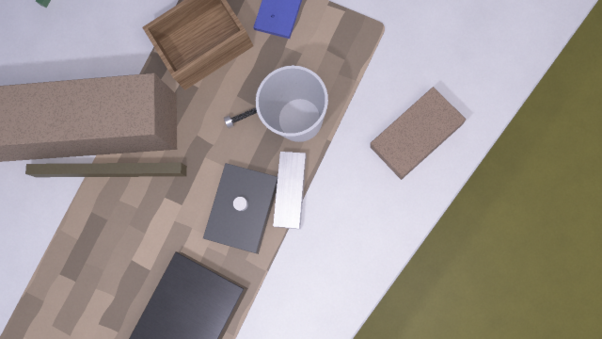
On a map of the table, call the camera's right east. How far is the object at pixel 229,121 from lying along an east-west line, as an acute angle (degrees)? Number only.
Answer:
22
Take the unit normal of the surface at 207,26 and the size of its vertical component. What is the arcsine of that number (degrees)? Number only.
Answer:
90
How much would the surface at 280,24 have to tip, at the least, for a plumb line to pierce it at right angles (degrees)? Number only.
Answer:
0
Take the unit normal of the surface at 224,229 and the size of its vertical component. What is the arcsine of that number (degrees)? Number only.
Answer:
90
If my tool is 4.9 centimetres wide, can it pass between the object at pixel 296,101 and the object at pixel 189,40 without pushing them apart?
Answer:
Yes
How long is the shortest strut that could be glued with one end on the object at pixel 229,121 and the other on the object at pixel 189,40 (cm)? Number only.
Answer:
5.8
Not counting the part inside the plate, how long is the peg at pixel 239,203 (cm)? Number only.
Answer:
0.9
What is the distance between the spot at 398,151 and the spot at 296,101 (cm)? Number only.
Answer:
13.4
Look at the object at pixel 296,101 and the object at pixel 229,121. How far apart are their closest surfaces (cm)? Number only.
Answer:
1.9
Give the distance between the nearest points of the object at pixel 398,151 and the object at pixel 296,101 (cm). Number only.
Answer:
5.8
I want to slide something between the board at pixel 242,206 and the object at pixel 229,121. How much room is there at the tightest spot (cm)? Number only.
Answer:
4.2
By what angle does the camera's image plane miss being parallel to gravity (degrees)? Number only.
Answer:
78
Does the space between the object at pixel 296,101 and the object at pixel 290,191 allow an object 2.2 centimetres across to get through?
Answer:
No
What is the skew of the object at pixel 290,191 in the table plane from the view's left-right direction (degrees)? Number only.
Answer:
85
